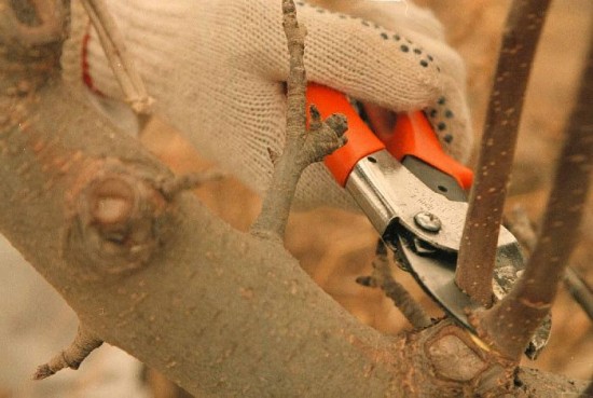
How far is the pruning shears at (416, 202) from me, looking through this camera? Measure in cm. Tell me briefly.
46.0 cm from the camera.
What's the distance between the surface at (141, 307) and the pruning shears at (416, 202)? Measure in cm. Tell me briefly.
About 15.0 cm.
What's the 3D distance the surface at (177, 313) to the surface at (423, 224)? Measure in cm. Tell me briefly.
approx 12.7 cm
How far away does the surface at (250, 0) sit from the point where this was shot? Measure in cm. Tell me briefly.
That's 54.0 cm.
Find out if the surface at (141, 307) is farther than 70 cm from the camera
no
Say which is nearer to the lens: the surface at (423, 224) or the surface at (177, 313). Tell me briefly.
It looks like the surface at (177, 313) is nearer.
